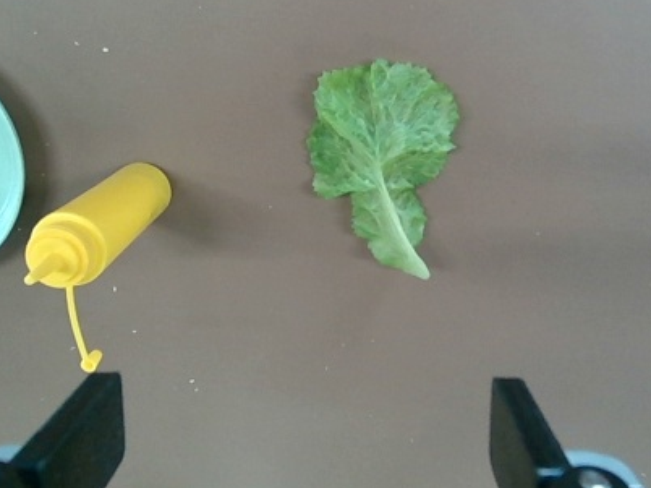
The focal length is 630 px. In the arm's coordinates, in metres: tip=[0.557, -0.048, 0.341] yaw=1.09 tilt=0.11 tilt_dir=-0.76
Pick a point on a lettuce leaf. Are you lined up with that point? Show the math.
Lettuce leaf: at (382, 153)
Going straight down, the gripper lands at: (348, 146)
Gap right in the picture: about 0.027 m
Gap up in the picture: about -0.004 m
Picture right, in the arm's axes = (cos(yaw), sin(yaw)) = (cos(1.09), sin(1.09)) = (0.462, 0.887)
Picture up, in the arm's axes = (-sin(yaw), cos(yaw)) = (-0.887, 0.462)
Move = gap right * picture right + gap up * picture up = 0.027 * (0.462, 0.887) + (-0.004) * (-0.887, 0.462) = (0.016, 0.022) m
Target = tip + move = (0.557, -0.048) + (0.016, 0.022) = (0.573, -0.026) m
Length of the move = sqrt(0.016^2 + 0.022^2) = 0.027 m
Lined up (within 0.02 m)? 0.027 >= 0.02, so no
